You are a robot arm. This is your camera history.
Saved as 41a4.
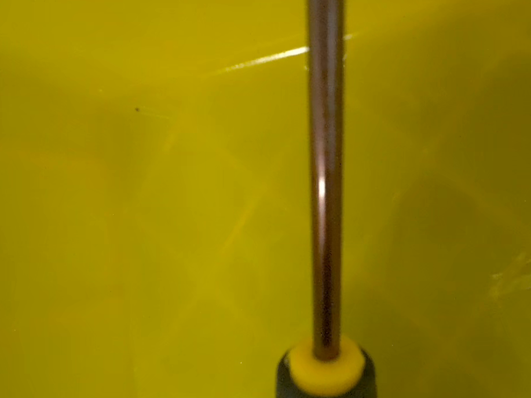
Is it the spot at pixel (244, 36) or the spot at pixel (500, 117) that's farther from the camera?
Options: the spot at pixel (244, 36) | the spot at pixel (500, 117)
the spot at pixel (244, 36)
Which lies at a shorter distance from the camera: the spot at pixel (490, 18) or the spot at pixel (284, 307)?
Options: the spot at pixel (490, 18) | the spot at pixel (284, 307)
the spot at pixel (490, 18)
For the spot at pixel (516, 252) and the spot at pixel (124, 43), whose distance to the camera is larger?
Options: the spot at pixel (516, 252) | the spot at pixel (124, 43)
the spot at pixel (124, 43)
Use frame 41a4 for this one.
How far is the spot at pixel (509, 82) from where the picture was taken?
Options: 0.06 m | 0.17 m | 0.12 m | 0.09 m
0.09 m
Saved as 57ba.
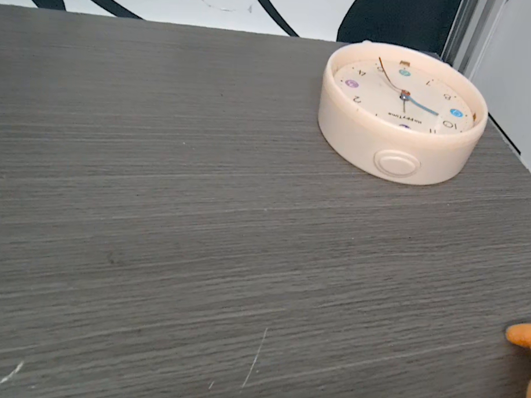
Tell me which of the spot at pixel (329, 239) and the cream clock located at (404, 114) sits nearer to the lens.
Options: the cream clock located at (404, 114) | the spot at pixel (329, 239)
the spot at pixel (329, 239)
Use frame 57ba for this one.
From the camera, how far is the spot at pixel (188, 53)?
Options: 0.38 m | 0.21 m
0.38 m
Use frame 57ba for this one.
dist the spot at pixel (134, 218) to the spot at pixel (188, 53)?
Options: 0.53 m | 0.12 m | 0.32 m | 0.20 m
0.20 m
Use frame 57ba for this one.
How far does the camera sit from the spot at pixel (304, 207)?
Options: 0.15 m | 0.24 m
0.24 m
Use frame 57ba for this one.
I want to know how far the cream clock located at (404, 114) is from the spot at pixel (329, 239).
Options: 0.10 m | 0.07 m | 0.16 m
0.10 m
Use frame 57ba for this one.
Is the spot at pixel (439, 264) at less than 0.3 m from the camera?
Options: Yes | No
Yes
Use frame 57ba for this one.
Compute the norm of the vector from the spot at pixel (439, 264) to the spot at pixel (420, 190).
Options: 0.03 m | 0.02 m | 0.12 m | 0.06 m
0.06 m
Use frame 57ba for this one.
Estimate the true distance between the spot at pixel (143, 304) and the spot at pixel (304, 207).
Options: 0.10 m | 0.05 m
0.10 m
